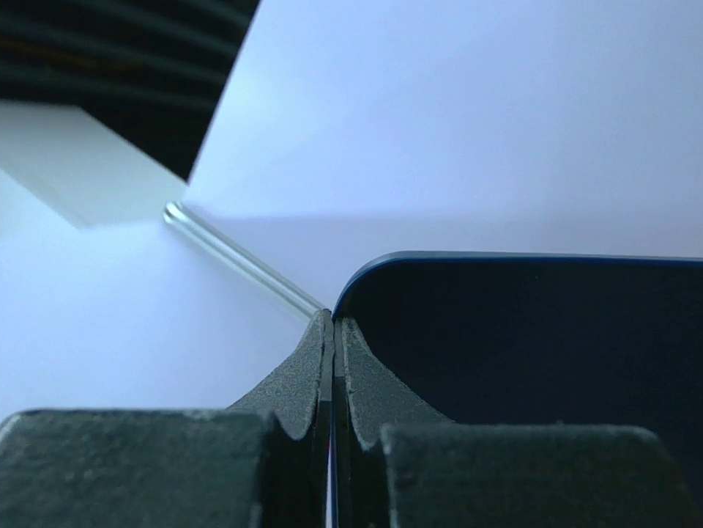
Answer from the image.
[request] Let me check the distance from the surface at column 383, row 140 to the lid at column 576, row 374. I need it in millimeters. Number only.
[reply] 613
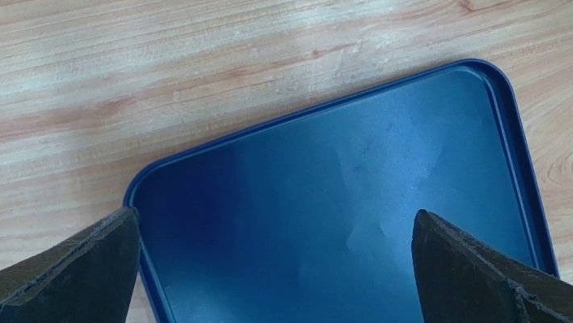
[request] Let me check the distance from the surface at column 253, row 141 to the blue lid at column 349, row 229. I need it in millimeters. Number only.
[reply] 62
